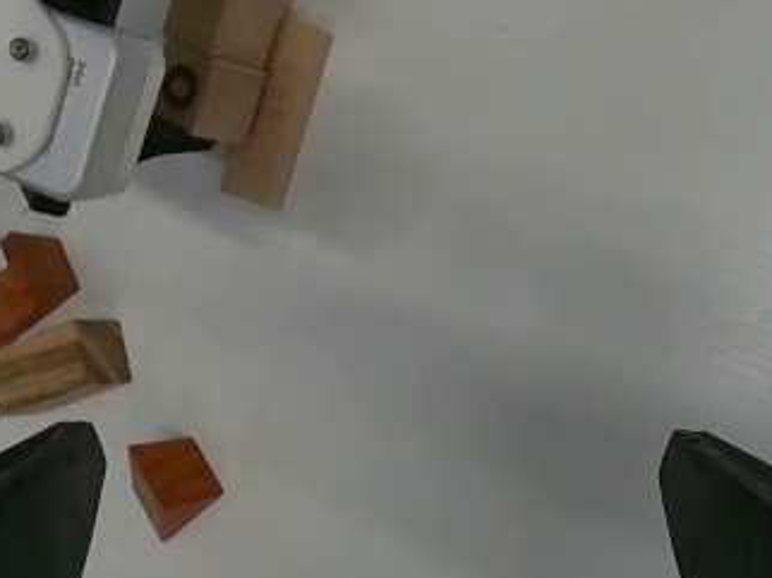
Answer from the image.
gripper approach offset of the reddish-brown wood block seen at 173,476 ... 4.9 in.
the reddish-brown wood block seen at 173,476 side relative to gripper (left/right) ... Left.
